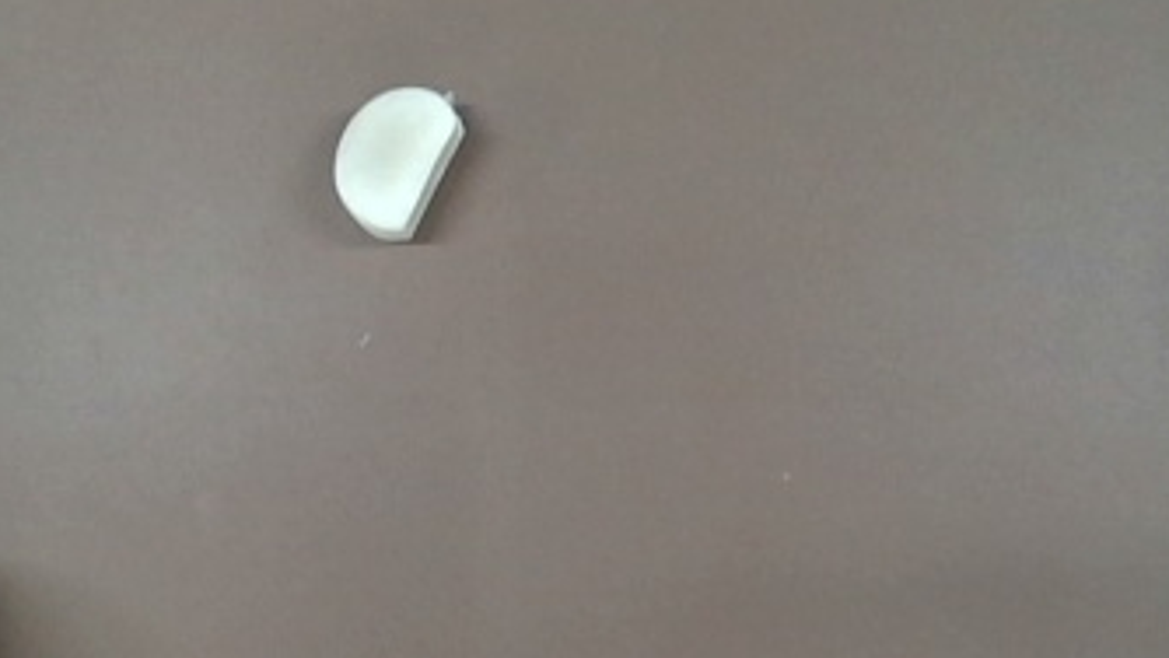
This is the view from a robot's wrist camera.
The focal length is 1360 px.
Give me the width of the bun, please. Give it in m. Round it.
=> 0.04
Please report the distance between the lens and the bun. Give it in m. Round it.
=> 0.57
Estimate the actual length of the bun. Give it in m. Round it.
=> 0.06
